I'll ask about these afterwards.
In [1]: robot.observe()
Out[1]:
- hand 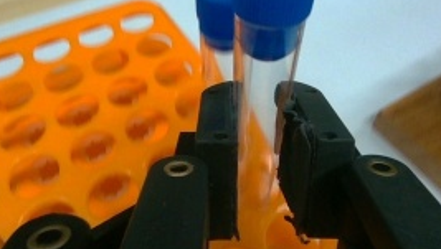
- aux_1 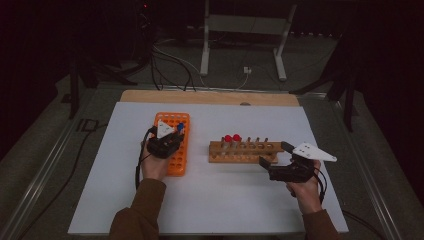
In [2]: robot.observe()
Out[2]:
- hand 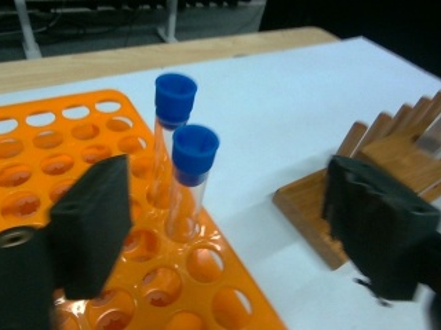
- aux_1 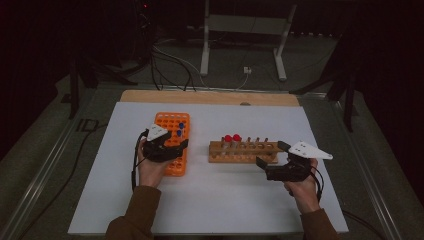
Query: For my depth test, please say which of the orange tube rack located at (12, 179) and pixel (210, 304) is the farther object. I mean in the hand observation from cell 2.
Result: The orange tube rack located at (12, 179).
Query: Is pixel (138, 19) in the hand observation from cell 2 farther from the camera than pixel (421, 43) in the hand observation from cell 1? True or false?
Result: True.
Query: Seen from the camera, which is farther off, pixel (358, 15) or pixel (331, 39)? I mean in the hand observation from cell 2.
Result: Pixel (358, 15).
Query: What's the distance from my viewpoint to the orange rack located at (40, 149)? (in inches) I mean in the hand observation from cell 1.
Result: Roughly 5.5in.
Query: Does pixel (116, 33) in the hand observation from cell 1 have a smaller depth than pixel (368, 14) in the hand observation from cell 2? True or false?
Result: True.
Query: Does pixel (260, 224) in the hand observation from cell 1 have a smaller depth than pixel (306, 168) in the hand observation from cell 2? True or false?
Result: True.
